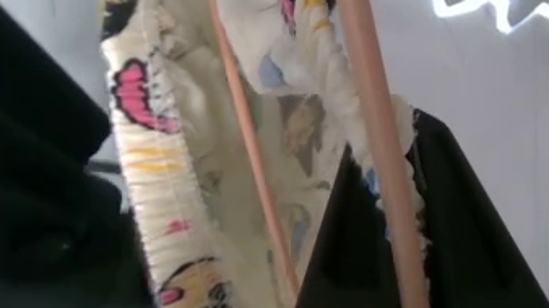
depth at point (90,52) (feet) = 3.8
3D distance between point (437,42) and point (509,166) (feet) = 1.2
point (34,0) or point (465,68) farther away = point (465,68)
